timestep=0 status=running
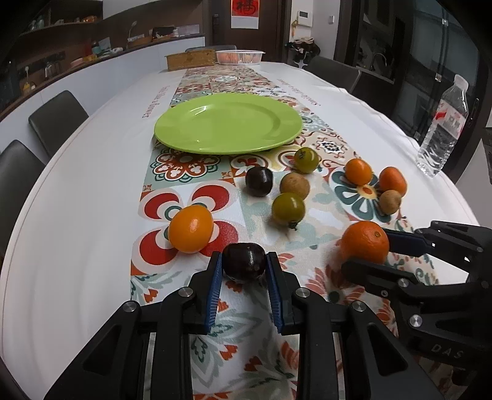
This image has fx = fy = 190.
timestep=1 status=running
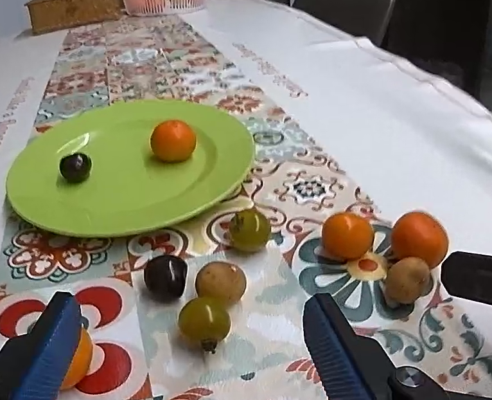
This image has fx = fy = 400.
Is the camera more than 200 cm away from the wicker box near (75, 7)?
Nope.
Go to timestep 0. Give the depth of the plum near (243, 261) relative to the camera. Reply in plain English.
That's 11.0 cm.
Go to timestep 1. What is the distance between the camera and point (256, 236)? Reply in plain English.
It's roughly 25.0 cm from the lens.
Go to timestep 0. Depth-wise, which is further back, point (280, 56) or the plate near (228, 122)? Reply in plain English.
Point (280, 56) is further away.
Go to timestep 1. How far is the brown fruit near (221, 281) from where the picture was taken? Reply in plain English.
Around 21.1 cm.
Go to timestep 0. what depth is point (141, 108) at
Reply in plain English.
35.6 cm, roughly.
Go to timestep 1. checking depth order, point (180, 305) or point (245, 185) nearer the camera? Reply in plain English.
Should be point (180, 305).
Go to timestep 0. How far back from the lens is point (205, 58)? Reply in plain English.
Roughly 72.3 cm.
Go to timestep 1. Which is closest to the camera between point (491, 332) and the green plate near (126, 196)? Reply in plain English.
Should be point (491, 332).
